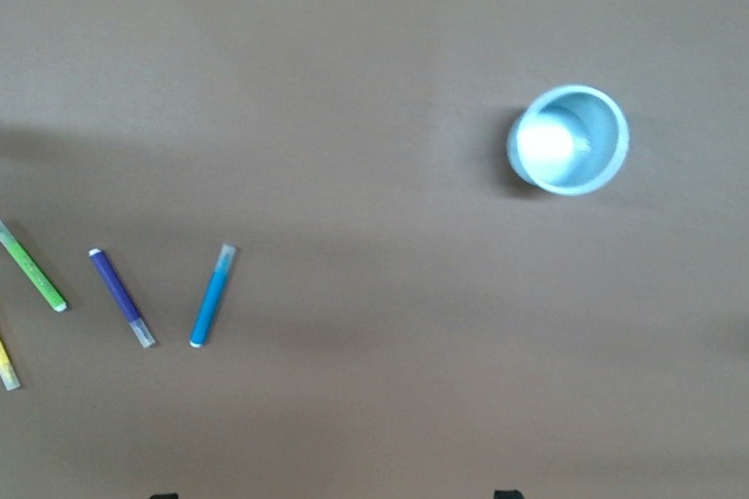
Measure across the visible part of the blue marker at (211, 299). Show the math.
Actual span ≈ 13.4 cm
Endpoints: (195, 348), (231, 244)
Span in the image = √((231 - 195)² + (348 - 244)²) = 110 px
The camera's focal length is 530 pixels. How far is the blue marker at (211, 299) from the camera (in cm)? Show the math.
Depth = focal length × actual span / span in the image = 530 × 13.4 / 110 = 64.6 cm
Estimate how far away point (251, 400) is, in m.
0.66
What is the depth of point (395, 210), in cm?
57.8
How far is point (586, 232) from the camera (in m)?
0.55
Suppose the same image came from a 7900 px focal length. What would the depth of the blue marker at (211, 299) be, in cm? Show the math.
Depth = focal length × actual span / span in the image = 7900 × 13.4 / 110 = 962.4 cm
